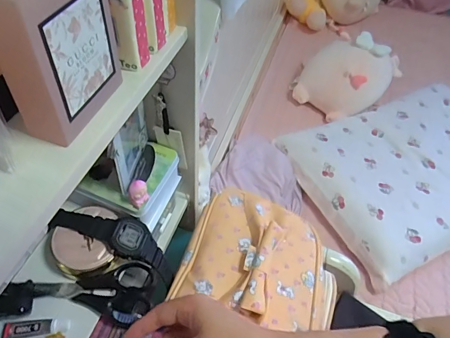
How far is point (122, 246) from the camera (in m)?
0.384
